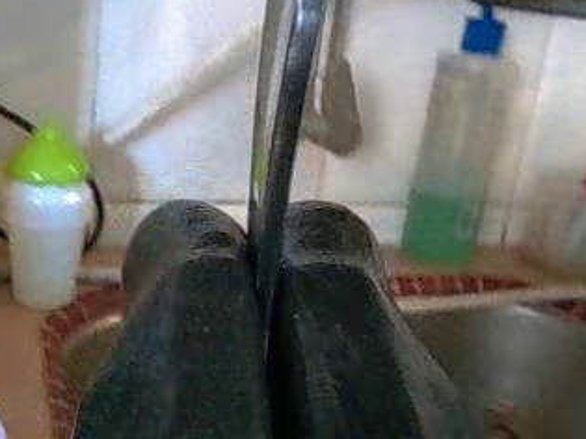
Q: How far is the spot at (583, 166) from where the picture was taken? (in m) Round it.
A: 0.72 m.
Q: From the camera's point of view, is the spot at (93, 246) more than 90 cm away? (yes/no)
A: No.
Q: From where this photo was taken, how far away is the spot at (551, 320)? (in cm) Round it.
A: 59 cm.
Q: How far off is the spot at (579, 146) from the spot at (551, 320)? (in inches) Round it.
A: 8 in.
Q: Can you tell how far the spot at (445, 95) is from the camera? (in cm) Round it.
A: 59 cm.
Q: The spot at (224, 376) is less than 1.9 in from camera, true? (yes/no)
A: No.
